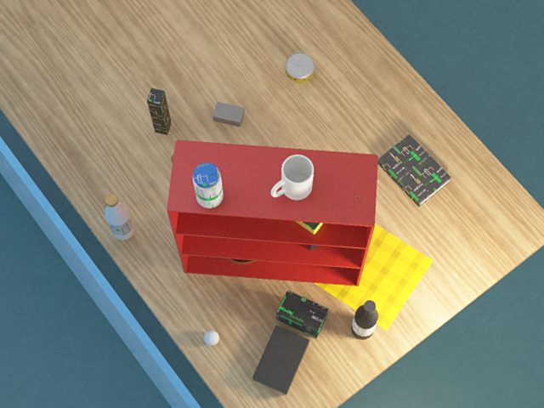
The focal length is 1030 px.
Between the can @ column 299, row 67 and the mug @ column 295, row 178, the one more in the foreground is the mug.
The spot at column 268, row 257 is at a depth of 8.7 feet.
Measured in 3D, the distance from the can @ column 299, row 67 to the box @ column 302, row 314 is 2.5 feet.
